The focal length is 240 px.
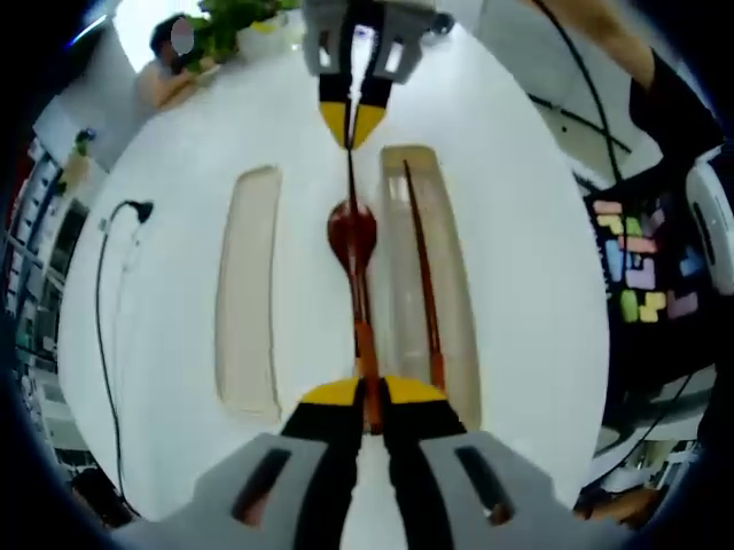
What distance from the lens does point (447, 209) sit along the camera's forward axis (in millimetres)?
190

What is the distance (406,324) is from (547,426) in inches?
5.92

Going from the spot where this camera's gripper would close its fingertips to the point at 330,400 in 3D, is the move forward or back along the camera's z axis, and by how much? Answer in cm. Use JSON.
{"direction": "back", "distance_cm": 4.3}

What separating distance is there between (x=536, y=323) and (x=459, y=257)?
0.08 metres

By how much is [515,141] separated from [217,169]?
381 millimetres

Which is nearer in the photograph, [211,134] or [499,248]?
[499,248]

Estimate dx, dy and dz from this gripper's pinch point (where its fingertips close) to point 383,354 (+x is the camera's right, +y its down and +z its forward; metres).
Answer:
(0.009, 0.005, 0.032)

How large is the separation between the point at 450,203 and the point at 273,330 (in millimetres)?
171

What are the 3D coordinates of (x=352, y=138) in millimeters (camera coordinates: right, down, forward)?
(-17, -106, 169)

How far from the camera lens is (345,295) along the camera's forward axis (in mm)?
174

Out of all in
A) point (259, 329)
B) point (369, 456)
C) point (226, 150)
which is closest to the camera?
point (369, 456)

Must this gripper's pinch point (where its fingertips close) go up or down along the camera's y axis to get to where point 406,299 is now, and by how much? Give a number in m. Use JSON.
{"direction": "up", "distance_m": 0.031}

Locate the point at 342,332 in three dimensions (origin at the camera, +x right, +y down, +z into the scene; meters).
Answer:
(-0.022, 0.042, 0.164)

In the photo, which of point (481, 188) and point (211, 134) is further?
point (211, 134)

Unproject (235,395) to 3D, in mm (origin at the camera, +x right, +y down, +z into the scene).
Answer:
(-109, 98, 149)

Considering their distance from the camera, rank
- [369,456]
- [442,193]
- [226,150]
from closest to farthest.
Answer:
[369,456] → [442,193] → [226,150]

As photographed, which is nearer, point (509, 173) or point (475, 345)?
point (475, 345)

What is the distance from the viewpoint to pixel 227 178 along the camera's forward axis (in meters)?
0.23

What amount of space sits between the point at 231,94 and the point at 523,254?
0.61m

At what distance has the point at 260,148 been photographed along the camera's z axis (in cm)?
24.6

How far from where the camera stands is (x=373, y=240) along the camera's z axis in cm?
18.1

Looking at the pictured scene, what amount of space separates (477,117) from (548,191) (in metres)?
0.14

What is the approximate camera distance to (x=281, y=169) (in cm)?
22.7

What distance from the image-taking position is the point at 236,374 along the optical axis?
6.13 inches

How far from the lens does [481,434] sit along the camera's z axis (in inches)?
2.14

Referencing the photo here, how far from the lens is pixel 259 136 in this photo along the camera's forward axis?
25.7cm

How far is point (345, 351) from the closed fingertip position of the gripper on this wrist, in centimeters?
3.9
